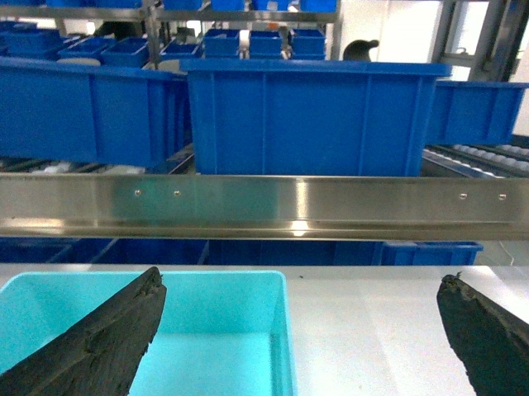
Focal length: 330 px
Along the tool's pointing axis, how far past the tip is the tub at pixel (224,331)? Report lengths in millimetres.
211 mm
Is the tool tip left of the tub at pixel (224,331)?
No
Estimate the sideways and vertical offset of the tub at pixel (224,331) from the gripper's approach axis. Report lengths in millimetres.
Left by 77 mm; down by 288 mm
